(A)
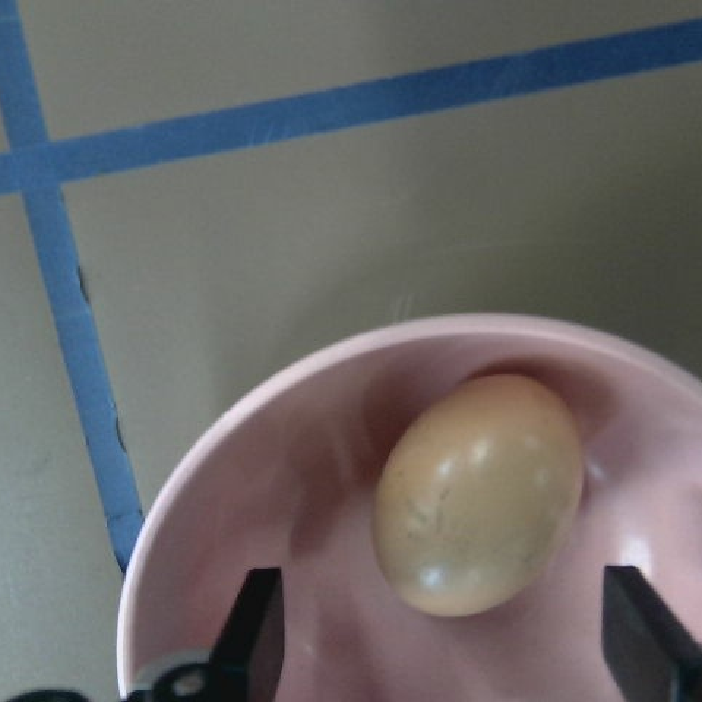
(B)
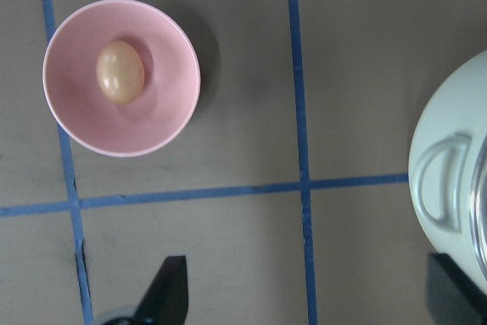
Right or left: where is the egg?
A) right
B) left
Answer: B) left
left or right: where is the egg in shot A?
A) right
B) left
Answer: A) right
